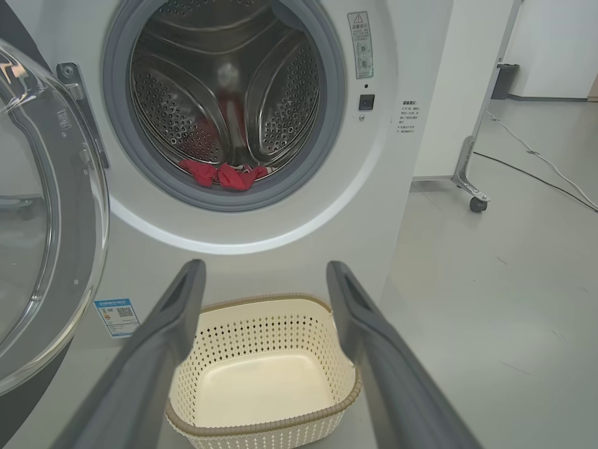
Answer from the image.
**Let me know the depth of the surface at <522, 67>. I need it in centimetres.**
approx. 256.5 cm

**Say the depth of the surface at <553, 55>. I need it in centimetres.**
approx. 253.4 cm

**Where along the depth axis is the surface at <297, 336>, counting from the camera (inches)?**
approx. 22.1 in

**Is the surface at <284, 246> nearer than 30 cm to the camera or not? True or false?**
false

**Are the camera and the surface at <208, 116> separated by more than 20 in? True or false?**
true

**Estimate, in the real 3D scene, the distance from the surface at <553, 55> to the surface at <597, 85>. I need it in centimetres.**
approx. 60.8 cm

